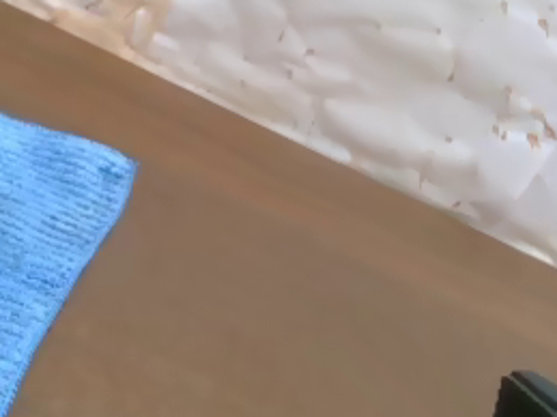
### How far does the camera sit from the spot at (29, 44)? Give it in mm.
539

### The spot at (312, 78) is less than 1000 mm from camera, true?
Yep

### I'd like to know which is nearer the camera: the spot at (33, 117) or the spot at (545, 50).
spot at (33, 117)

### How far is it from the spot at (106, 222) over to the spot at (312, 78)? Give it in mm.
279

